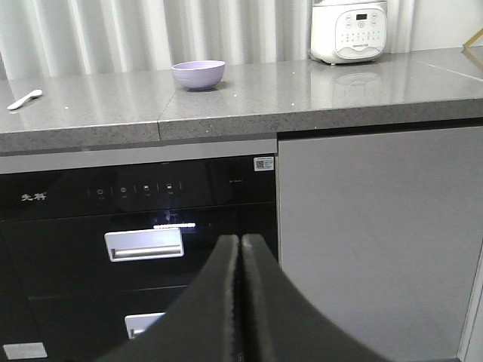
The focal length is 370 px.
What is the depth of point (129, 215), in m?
0.792
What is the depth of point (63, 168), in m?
0.742
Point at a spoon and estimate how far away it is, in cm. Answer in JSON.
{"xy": [35, 93], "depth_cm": 96.4}
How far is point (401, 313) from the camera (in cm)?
97.3
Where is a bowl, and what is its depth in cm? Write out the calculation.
Location: (198, 75)
Edge pixels: (175, 77), (222, 74)
Size in the image = √((222 - 175)² + (77 - 74)²) = 47 px
True size ≈ 11.3 cm
Distance = focal length · true size / size in the image = 370 · 11.3 / 47 = 89.0 cm
